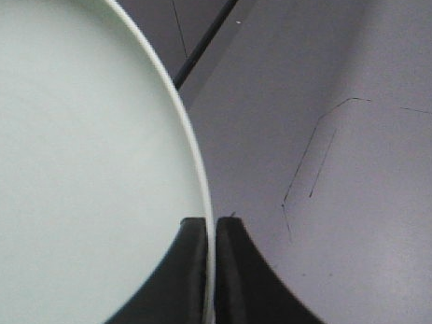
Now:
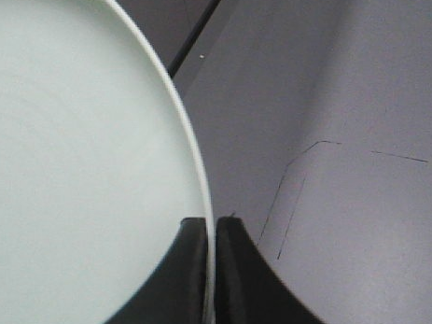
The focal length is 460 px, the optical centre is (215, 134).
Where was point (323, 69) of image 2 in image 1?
[355, 35]
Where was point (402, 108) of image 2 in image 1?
[430, 70]
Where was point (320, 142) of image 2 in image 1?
[350, 99]
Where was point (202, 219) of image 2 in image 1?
on the gripper
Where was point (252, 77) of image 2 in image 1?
[286, 42]
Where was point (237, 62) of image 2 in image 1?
[271, 28]
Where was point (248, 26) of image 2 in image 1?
out of view
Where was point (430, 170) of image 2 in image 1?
out of view
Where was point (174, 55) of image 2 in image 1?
[212, 18]
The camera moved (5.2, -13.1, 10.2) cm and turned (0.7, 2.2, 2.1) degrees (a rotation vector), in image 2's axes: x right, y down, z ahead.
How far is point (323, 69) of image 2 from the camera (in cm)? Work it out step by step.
Same point in image 1: (355, 35)
Lens distortion: small
Corrected for the turn = (355, 35) rotated by (-0.7, -2.2, -2.1) degrees = (332, 37)
Parallax in y = 37 − 69 = -32 px
Pixels from centre = 37 − 134 = -97 px
Depth = (focal length × move down − pixels from centre × move ahead) / parallax = (460 × (-13.1) − (-97) × 10.2) / (-32) = (-6026 − (-989.4)) / (-32) = -5036.6 / (-32) = 157.4 cm
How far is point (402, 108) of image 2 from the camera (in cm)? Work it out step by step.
Same point in image 1: (430, 70)
Lens distortion: small
Corrected for the turn = (430, 70) rotated by (-0.7, -2.2, -2.1) degrees = (406, 69)
Parallax in y = 69 − 108 = -39 px
Pixels from centre = 69 − 134 = -65 px
Depth = (focal length × move down − pixels from centre × move ahead) / parallax = (460 × (-13.1) − (-65) × 10.2) / (-39) = (-6026 − (-663)) / (-39) = -5363 / (-39) = 137.5 cm
